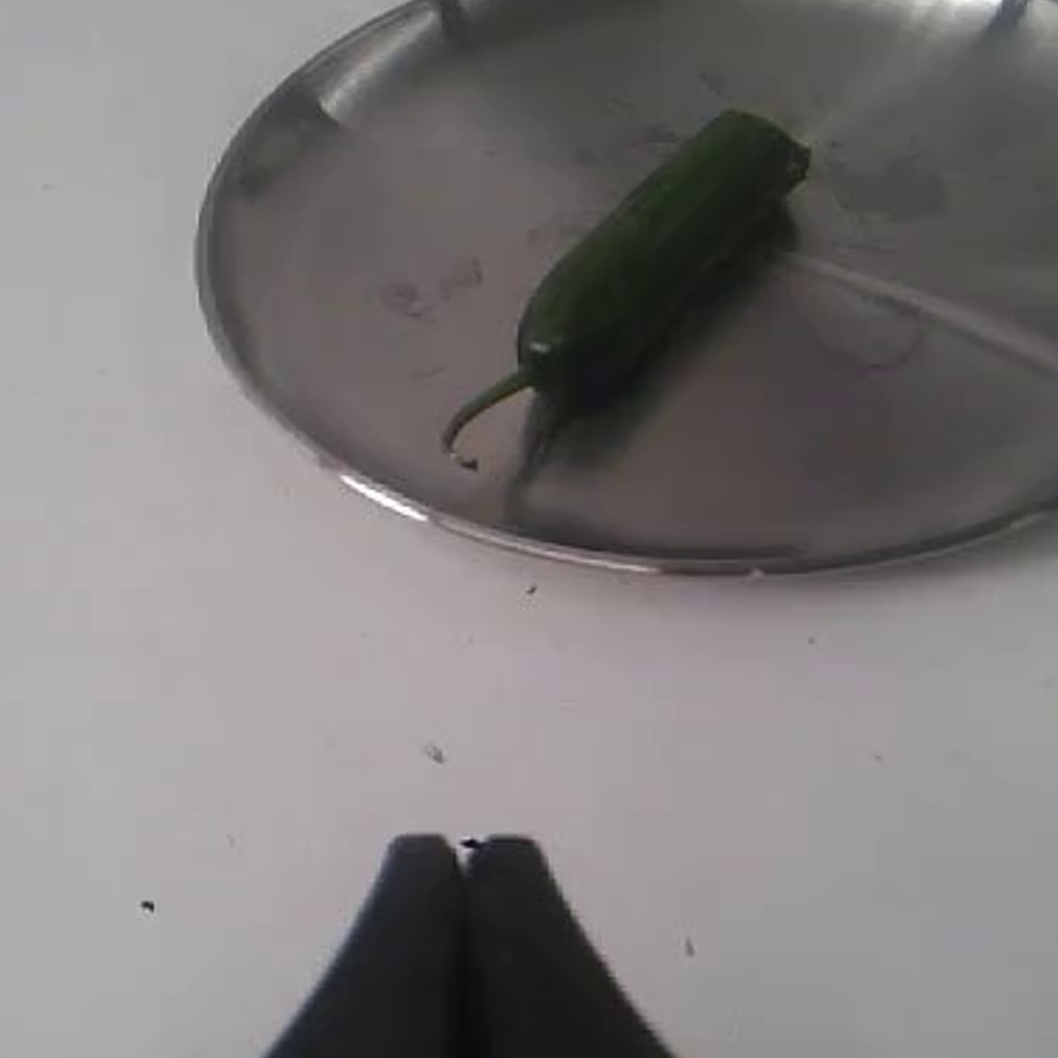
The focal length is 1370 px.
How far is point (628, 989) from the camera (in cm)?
23.0
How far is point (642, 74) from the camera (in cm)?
42.2
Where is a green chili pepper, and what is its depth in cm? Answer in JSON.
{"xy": [603, 309], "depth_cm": 31.8}
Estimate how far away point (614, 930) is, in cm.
23.7
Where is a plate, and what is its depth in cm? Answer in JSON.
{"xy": [1014, 284], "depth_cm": 34.2}
